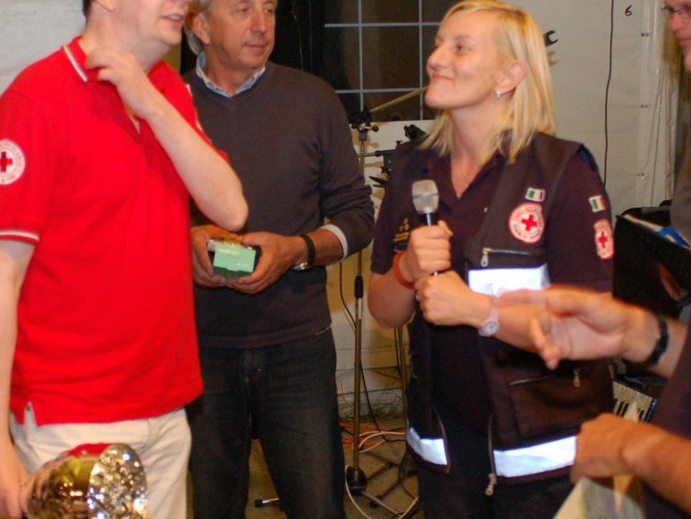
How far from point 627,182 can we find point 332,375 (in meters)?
4.02

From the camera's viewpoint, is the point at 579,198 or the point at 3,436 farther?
the point at 579,198

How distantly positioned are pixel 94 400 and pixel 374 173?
160 inches

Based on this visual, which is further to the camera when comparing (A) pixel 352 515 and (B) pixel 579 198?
(A) pixel 352 515

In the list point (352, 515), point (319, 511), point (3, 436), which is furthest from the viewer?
point (352, 515)

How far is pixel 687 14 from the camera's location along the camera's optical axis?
317 centimetres

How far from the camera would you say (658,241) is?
11.6ft

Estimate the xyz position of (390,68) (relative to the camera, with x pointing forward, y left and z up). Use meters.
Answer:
(6.24, -0.27, 1.15)

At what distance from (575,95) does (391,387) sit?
2136 mm

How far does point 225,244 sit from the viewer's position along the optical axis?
8.93ft

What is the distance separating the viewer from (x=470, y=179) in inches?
99.1

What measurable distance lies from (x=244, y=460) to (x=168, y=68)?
4.02 ft

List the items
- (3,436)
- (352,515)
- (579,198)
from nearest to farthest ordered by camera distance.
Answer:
(3,436)
(579,198)
(352,515)

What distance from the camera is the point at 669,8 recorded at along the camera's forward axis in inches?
129

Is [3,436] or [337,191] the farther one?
[337,191]

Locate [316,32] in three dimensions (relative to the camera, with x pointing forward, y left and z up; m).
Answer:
(4.62, 0.13, 1.01)

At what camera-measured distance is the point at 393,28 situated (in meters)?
6.16

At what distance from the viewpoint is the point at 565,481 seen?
2416 millimetres

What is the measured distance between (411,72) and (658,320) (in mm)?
4589

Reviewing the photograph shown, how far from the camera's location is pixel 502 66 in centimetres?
246

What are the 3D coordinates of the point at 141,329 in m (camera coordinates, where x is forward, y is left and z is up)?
(2.24, 0.45, -0.15)

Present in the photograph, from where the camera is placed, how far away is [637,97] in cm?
660

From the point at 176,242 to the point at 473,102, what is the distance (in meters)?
0.77
